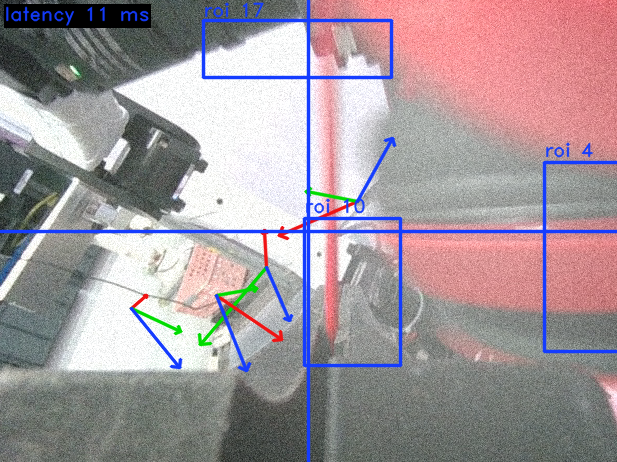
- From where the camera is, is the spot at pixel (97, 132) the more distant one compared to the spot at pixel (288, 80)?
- No
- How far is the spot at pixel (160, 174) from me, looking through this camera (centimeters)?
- About 46.5 centimetres
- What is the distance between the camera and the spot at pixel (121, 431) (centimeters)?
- About 3.2 centimetres
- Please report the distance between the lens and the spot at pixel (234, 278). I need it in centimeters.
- About 108.2 centimetres
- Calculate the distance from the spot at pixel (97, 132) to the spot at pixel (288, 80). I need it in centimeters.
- About 38.6 centimetres
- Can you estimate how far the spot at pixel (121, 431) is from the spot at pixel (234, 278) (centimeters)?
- About 106.6 centimetres
